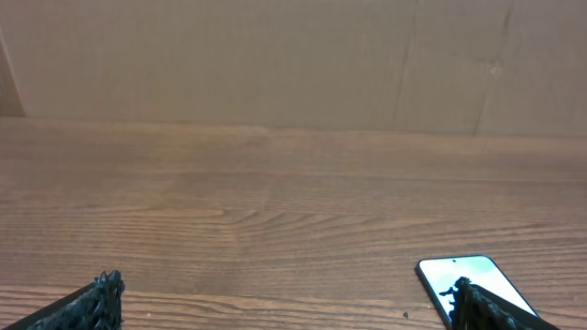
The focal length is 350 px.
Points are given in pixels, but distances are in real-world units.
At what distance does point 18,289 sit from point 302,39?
0.476m

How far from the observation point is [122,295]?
293mm

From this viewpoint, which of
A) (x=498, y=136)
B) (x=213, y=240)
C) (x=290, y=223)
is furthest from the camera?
(x=498, y=136)

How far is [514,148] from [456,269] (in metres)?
0.354

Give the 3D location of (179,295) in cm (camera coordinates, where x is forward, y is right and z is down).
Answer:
(29.5, -9.8, 11.2)

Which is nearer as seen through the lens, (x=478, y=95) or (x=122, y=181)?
(x=122, y=181)

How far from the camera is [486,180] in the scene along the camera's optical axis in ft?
1.570

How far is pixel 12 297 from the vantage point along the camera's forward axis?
0.286 m

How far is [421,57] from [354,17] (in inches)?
4.96

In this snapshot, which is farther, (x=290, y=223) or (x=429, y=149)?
(x=429, y=149)

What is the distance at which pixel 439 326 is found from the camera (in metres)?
0.275

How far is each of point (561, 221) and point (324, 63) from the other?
38.8cm

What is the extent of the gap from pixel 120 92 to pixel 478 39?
0.596 m

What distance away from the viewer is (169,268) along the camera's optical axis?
322 millimetres

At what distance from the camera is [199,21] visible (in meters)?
0.548

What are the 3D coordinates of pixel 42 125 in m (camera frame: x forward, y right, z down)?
(0.605, -0.440, -0.069)

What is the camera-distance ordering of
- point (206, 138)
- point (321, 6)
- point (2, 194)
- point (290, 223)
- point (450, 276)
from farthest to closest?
point (206, 138) > point (321, 6) > point (2, 194) > point (290, 223) > point (450, 276)

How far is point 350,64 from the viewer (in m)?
0.574

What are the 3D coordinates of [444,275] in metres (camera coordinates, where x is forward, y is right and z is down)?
(0.313, 0.137, 0.101)

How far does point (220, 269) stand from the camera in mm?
322

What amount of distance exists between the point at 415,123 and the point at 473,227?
271 millimetres

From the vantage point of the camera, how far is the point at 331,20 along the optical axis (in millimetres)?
544

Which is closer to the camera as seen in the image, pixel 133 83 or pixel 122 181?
pixel 122 181
